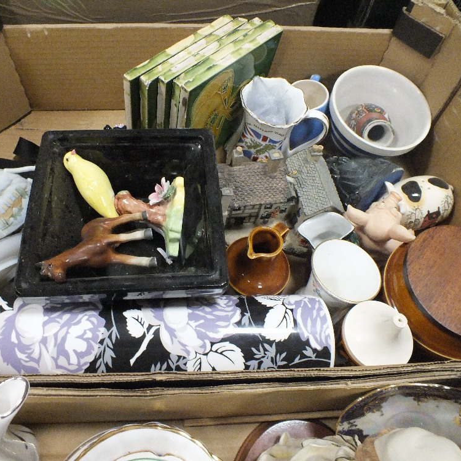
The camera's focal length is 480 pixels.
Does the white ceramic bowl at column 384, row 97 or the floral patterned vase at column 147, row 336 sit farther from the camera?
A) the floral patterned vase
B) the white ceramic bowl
B)

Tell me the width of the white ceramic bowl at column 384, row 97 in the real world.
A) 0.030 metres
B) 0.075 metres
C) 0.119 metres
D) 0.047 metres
C)

